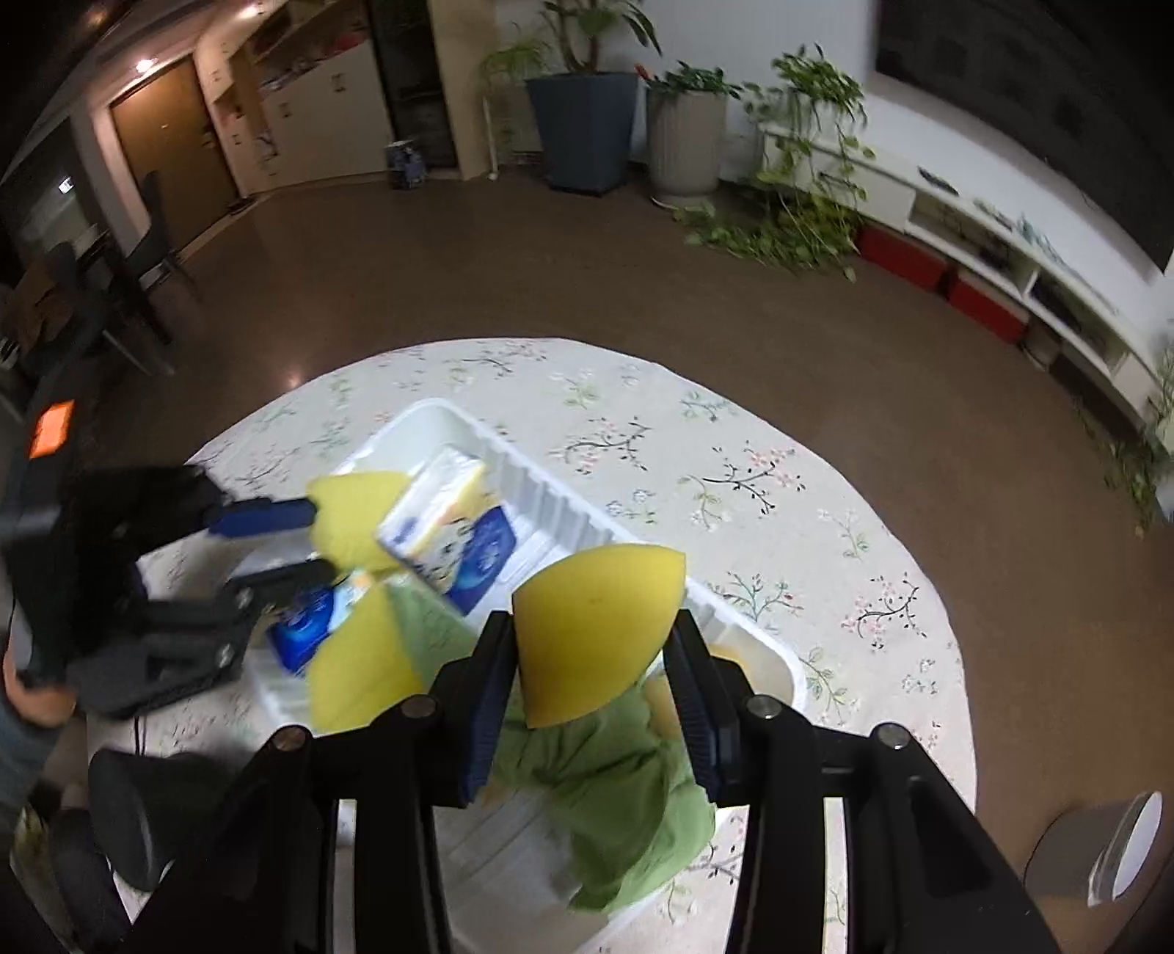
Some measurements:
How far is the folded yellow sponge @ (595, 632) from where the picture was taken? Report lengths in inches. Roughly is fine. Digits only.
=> 4
